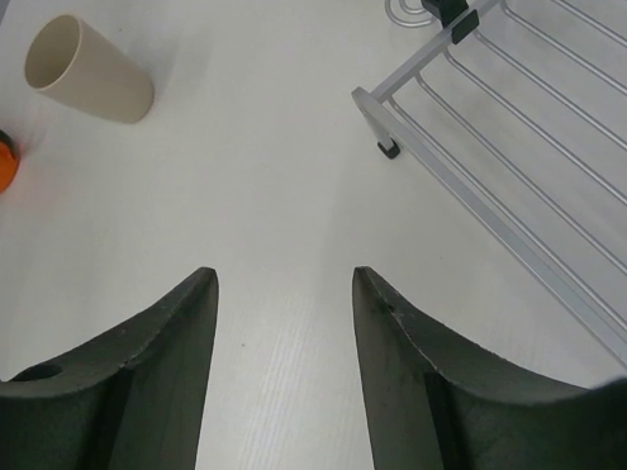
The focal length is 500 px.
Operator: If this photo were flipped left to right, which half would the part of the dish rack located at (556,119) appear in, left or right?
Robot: Left
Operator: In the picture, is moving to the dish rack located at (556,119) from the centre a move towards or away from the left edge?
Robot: Away from
